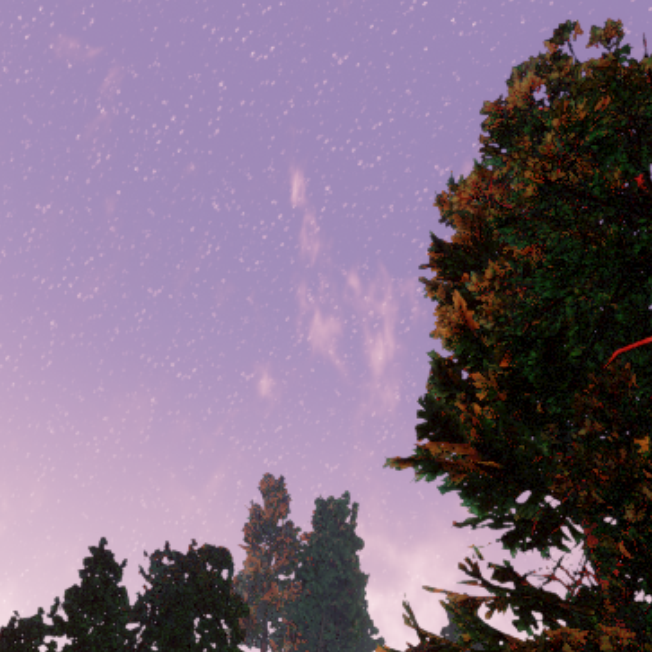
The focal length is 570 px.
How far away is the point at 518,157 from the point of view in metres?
39.0

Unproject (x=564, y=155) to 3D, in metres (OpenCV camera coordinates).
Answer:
(10.87, -7.66, 30.00)

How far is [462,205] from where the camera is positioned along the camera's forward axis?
31.9 metres

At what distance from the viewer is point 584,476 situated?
90.8ft

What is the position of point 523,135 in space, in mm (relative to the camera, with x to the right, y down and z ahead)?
(11384, -10950, 38016)

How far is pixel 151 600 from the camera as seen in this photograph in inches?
2353

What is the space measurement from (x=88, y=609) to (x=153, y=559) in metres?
15.1

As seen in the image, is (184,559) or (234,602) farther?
(184,559)

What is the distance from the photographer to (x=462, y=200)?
32.3 m

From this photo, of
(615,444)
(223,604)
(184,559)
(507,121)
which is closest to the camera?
(615,444)

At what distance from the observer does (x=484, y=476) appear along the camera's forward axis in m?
36.4

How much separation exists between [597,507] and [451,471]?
11.7 metres

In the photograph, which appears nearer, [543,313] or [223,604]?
[543,313]

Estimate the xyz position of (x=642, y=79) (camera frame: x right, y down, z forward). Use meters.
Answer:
(14.43, -11.15, 30.98)

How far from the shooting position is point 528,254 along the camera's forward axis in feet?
127

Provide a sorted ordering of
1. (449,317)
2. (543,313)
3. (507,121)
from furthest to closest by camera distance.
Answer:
(449,317), (507,121), (543,313)

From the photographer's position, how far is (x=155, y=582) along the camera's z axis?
59.9m

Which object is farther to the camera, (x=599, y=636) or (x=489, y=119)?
(x=489, y=119)

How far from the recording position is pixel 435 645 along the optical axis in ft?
95.9

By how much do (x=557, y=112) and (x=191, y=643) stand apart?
55617 mm

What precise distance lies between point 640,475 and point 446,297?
82.8ft

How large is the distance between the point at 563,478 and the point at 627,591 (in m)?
6.41

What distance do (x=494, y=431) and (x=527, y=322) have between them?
1196 centimetres
